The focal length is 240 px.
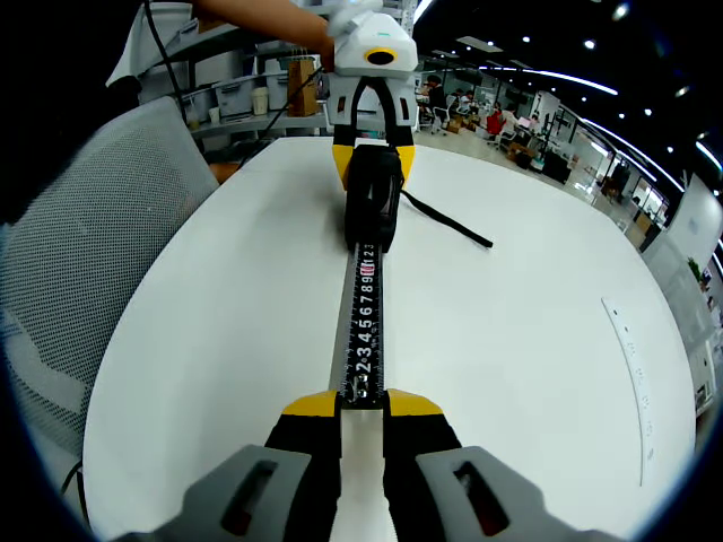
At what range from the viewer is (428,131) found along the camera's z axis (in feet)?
12.109

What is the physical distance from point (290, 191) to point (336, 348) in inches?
9.03

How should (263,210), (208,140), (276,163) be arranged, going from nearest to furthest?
(263,210), (276,163), (208,140)

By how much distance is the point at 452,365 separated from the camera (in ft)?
0.506

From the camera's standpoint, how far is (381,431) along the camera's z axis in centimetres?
12.1

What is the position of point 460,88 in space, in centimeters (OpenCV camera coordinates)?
(207.3, -414.7, 368.2)

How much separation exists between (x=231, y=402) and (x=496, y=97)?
20.588 ft

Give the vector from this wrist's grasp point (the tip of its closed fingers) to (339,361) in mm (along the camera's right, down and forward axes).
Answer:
(-21, -6, 25)

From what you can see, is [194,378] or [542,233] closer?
[194,378]

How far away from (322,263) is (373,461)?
16.2cm

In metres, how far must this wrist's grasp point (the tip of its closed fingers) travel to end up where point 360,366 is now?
0.014

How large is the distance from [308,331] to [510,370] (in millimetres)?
158

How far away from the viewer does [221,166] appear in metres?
0.851

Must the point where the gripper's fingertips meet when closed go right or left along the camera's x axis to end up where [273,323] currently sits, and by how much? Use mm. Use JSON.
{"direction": "left", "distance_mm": 71}

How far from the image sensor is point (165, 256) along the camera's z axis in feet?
0.644

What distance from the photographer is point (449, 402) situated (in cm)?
13.5

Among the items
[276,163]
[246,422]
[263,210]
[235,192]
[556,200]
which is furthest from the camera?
[556,200]

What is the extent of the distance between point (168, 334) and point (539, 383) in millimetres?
305

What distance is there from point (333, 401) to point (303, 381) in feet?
0.188

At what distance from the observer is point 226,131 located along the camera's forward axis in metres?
0.827

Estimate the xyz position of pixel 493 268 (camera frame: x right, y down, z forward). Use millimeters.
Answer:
(136, -10, 229)

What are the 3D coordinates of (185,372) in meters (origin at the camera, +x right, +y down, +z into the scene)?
(-0.129, 0.068, 0.126)

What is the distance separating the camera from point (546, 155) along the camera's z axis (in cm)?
326.1

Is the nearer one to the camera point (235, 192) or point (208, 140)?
point (235, 192)

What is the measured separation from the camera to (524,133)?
3.479m

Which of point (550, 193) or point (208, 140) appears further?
point (208, 140)

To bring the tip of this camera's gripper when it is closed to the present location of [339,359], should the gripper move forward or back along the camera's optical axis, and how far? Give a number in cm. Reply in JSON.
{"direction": "forward", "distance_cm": 2.6}
